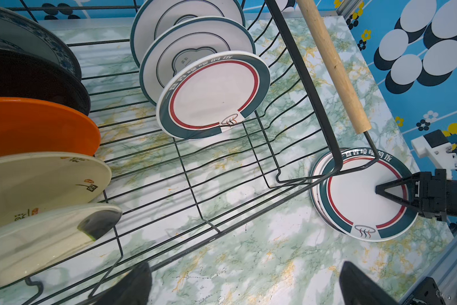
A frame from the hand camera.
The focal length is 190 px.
> Camera frame question: should the TCP go up or down to point at the orange plate near (34,120)? Use a full sentence.
To point straight at the orange plate near (34,120), the robot's hand shifts in its camera picture up.
> how much do we shift the wrist sideways to center the fingers on the dish rack near (258,144)
In centimeters, please. Use a full sentence.
The lateral shift required before the jaws line up with the dish rack near (258,144) is 3.4 centimeters right.
> If you want to line up with the foremost plate near (41,248), is it a left or a right move? Use a full sentence.
To center on the foremost plate near (41,248), the arm must translate left.
> how far is the dish rack near (258,144) in front of gripper along the direction its pointing
In centimeters, please. Use a full sentence.
The axial distance from the jaws to the dish rack near (258,144) is 31.7 centimeters.
> Along the gripper's pointing direction, how far is the fingertip plane from the foremost plate near (41,248) (centimeters)? Use a full sentence.
Only counting the approach direction, the foremost plate near (41,248) is forward of the fingertip plane by 10.2 centimeters.
> Please report the left/right offset of the orange plate near (34,120) from the gripper. In centimeters, please. Use a full sentence.
The left-right offset of the orange plate near (34,120) with respect to the end effector is 22.0 centimeters left.
